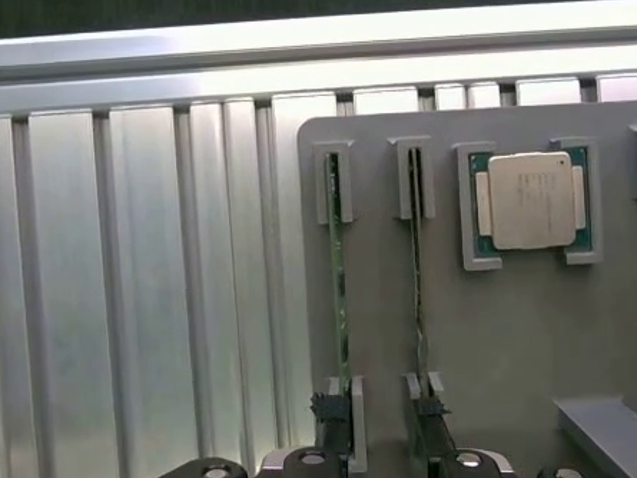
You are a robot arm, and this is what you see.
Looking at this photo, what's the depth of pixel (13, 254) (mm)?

282 millimeters

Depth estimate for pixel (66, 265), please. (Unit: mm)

281 millimeters

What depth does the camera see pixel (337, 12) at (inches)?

42.7 inches

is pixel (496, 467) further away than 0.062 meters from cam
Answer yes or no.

yes

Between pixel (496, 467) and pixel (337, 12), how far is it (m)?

1.095 meters

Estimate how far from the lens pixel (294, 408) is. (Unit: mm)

281 millimeters

